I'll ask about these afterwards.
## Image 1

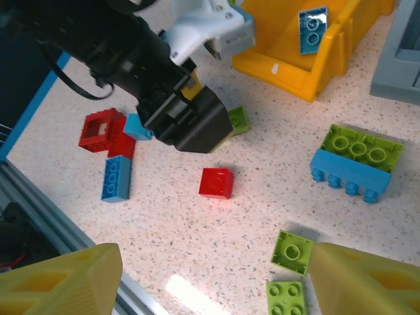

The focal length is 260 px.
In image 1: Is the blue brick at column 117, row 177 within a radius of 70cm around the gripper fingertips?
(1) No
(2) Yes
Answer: (2)
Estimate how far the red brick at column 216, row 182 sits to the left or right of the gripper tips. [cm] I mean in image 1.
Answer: 0.4cm right.
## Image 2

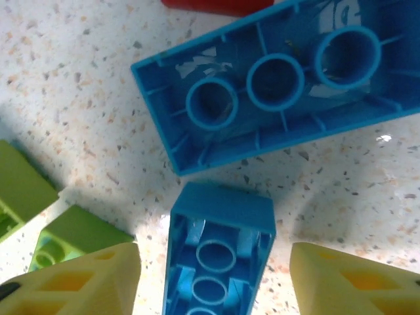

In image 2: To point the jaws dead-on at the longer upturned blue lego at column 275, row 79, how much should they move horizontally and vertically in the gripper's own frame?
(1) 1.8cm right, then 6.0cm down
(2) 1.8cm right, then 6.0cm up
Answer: (2)
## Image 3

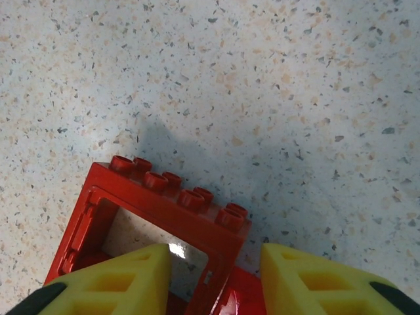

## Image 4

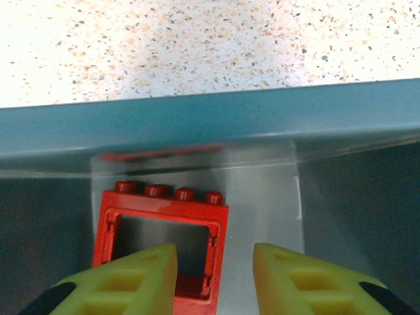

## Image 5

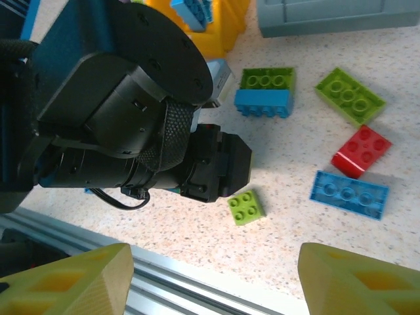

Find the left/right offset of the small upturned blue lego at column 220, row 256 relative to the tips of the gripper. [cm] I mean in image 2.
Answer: 0.2cm right.
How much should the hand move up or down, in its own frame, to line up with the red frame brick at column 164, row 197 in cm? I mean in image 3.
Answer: 2.0cm up.
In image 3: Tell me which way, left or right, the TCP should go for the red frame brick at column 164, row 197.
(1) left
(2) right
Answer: (1)
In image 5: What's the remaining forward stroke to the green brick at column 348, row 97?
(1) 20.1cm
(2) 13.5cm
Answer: (1)
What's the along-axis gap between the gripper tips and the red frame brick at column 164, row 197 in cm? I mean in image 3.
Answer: 0.9cm.
